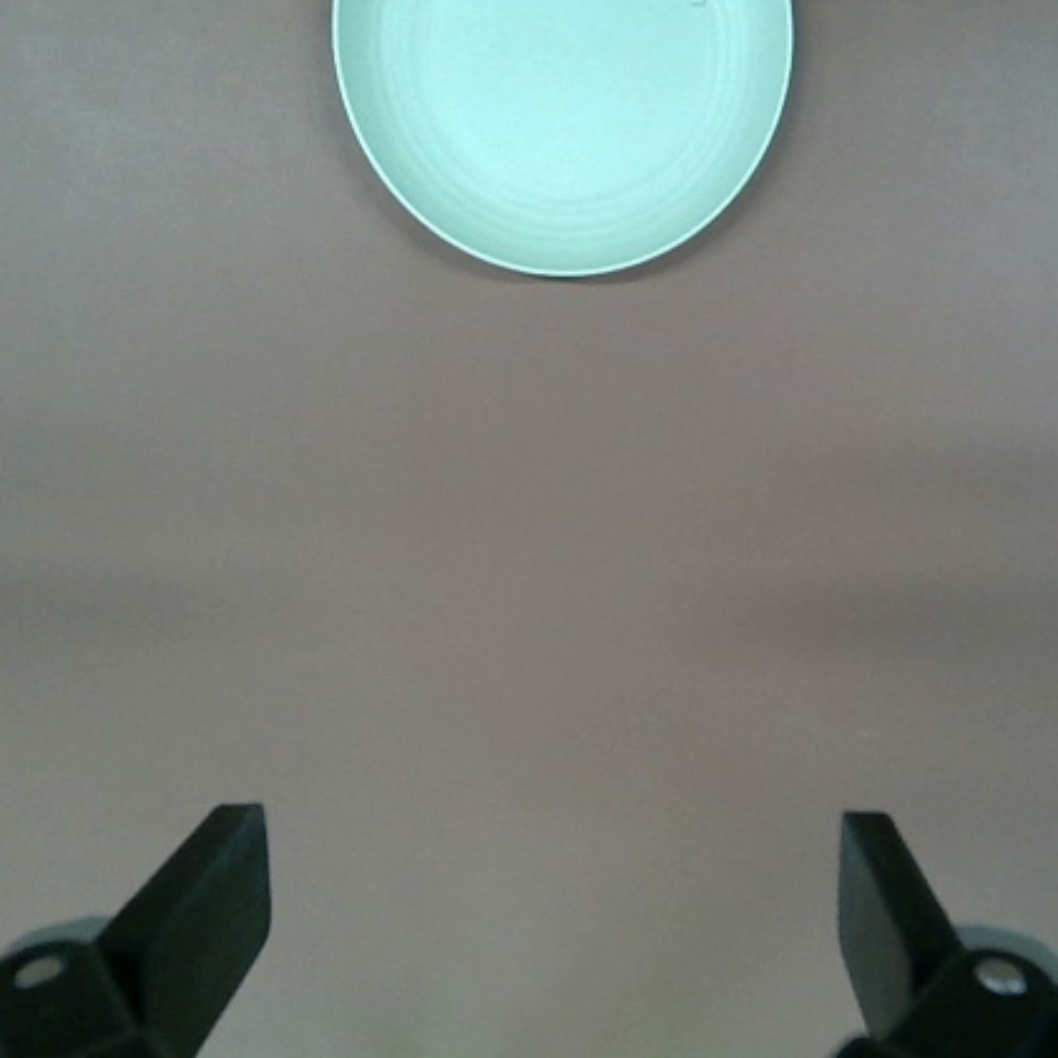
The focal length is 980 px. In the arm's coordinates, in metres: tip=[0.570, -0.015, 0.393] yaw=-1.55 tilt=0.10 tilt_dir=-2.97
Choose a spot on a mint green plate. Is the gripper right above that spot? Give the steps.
Mint green plate: pixel (561, 69)
Spot straight below the gripper: (590, 438)
Offset right in the picture: about -0.012 m
Offset up in the picture: about 0.194 m
Picture right, in the arm's axes = (cos(yaw), sin(yaw)) = (cos(-1.55), sin(-1.55)) = (0.021, -1.000)
Picture up, in the arm's axes = (-sin(yaw), cos(yaw)) = (1.000, 0.021)
Move = offset right * picture right + offset up * picture up = -0.012 * (0.021, -1.000) + 0.194 * (1.000, 0.021) = (0.194, 0.016) m
Goal = tip + move = (0.570, -0.015) + (0.194, 0.016) = (0.764, 0.001) m
Length of the move = sqrt(0.194^2 + 0.016^2) = 0.195 m
Lined up (within 0.02 m)? 0.195 >= 0.02, so no
